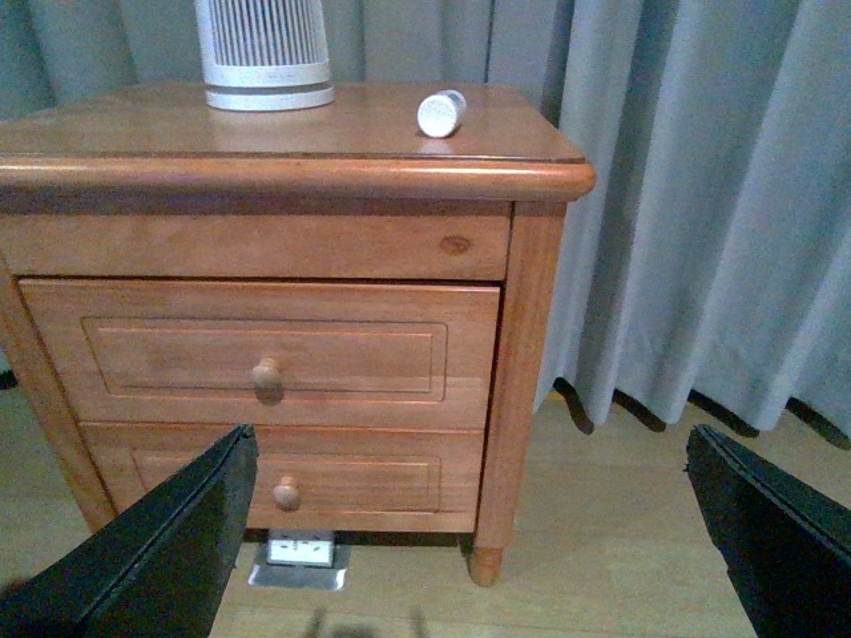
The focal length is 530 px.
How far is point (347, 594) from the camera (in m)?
0.635
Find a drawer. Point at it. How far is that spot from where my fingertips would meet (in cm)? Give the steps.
Where the fingertips would meet: at (467, 444), depth ~ 10.0 cm
Drawer: at (362, 355), depth ~ 44.3 cm
Forward = object depth - fingertip depth = 44.3 - 10.0 = 34.3 cm
Right of the fingertips ~ -6.1 cm
Down from the fingertips ~ 0.3 cm
Straight-line distance = sqrt(forward**2 + right**2 + down**2) = sqrt(34.3**2 + (-6.1)**2 + 0.3**2) = 34.8 cm
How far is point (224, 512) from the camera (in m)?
0.086
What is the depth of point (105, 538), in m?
0.069
